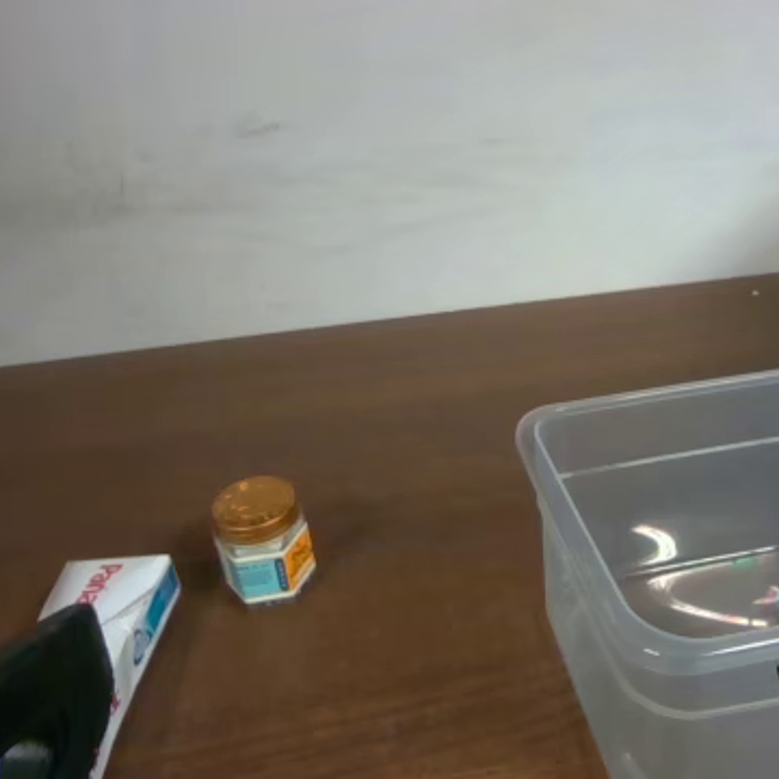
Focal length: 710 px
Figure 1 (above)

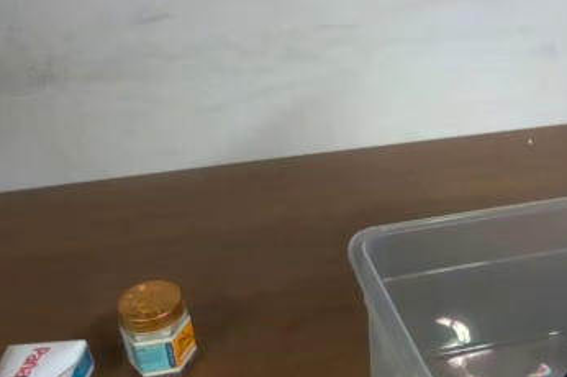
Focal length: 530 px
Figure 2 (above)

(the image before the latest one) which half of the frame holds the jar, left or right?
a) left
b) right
a) left
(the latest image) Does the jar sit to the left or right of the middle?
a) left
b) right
a) left
